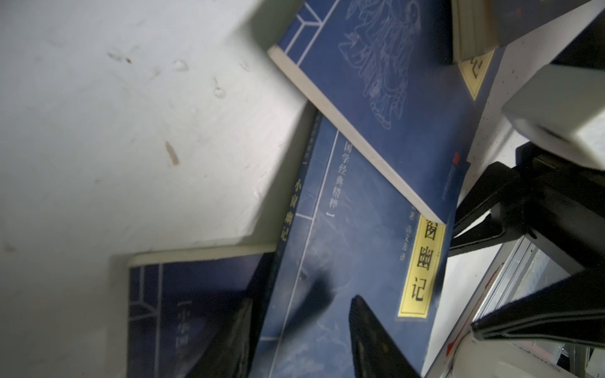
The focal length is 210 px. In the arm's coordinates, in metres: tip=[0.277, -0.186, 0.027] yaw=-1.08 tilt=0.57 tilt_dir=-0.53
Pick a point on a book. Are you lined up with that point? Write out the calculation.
Book: pixel (364, 54)
Going straight down, the gripper lands at: (301, 304)
Offset right in the picture ≈ 0.028 m
Offset up in the picture ≈ 0.101 m
Picture right, in the arm's axes = (cos(yaw), sin(yaw)) = (cos(-1.08), sin(-1.08)) = (0.471, -0.882)
Picture up, in the arm's axes = (-sin(yaw), cos(yaw)) = (0.882, 0.471)
Move = offset right * picture right + offset up * picture up = 0.028 * (0.471, -0.882) + 0.101 * (0.882, 0.471) = (0.102, 0.023) m
Target = tip + move = (0.277, -0.186) + (0.102, 0.023) = (0.379, -0.163) m
Distance to move = sqrt(0.102^2 + 0.023^2) = 0.105 m
Lined up (within 0.02 m)? 0.105 >= 0.02, so no
